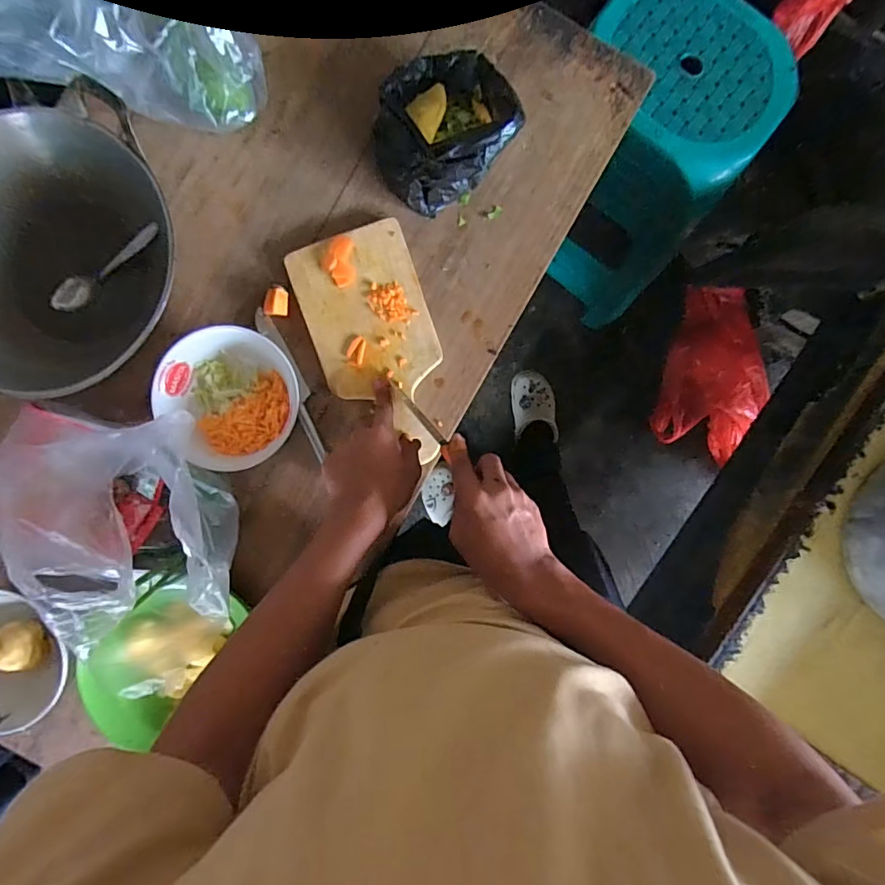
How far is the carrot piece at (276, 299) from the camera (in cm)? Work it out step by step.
Edge pixels: (275, 285), (275, 317)
True size across the line of sight ≈ 3.7 cm
Size in the image = 317 − 285 = 32 px
Focal length ≈ 510 px
Depth = focal length × true size ÷ size in the image = 510 × 3.7 ÷ 32 = 59.0 cm
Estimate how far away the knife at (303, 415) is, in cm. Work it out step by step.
Edge pixels: (258, 307), (325, 456)
True size across the line of sight ≈ 19.4 cm
Size in the image = √((325 − 258)² + (456 − 307)²) = 163 px
Depth = focal length × true size ÷ size in the image = 510 × 19.4 ÷ 163 = 60.7 cm
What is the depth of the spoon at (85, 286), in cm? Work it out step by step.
Edge pixels: (58, 311), (152, 222)
True size across the line of sight ≈ 15.2 cm
Size in the image = √((152 − 58)² + (311 − 222)²) = 129 px
Depth = focal length × true size ÷ size in the image = 510 × 15.2 ÷ 129 = 60.1 cm
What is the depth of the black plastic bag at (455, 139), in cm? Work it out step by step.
Edge pixels: (498, 70), (385, 184)
True size across the line of sight ≈ 17.5 cm
Size in the image = √((498 − 385)² + (184 − 70)²) = 161 px
Depth = focal length × true size ÷ size in the image = 510 × 17.5 ÷ 161 = 55.4 cm
